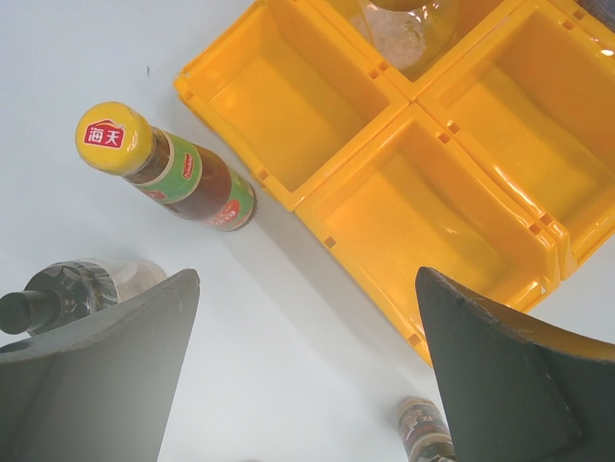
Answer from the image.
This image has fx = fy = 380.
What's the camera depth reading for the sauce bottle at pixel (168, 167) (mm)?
201 millimetres
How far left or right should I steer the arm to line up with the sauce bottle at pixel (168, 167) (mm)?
74 millimetres to the left
